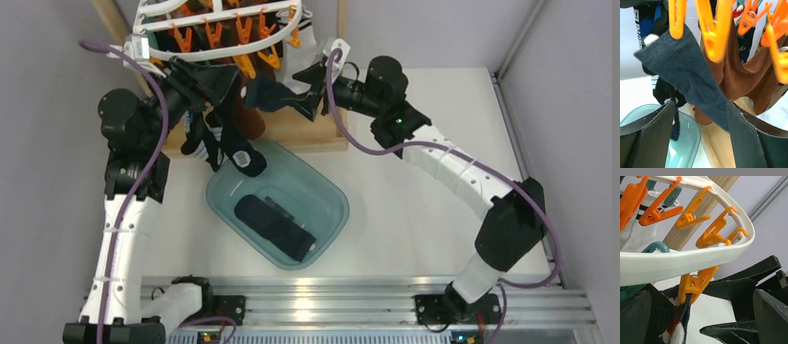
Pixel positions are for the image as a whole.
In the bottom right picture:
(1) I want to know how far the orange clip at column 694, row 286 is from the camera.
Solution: 19.9 cm
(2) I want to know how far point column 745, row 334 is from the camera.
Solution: 27.3 cm
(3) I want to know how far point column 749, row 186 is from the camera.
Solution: 85.1 cm
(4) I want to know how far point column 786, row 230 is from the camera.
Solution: 90.4 cm
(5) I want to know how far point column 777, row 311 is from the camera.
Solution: 10.2 cm
